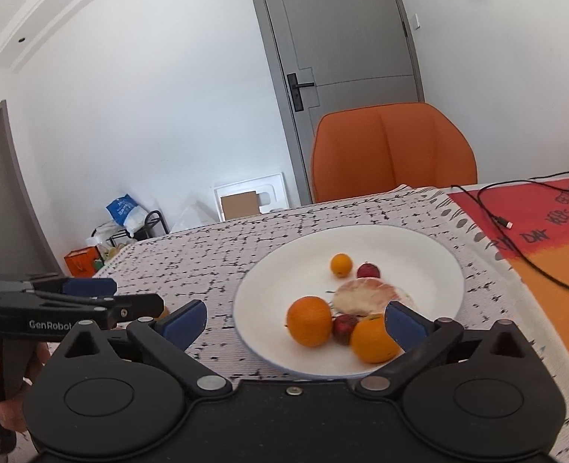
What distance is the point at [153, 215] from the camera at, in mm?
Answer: It's roughly 1895 millimeters from the lens.
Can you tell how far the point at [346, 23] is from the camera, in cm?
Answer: Looks like 128.1 centimeters.
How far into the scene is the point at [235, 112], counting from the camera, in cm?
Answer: The camera is 158.8 centimeters from the point at [235, 112].
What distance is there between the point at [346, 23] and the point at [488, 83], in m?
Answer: I get 0.947 meters.
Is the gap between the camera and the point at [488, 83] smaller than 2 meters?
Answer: yes
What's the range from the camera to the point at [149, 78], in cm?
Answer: Roughly 151.4 centimeters.
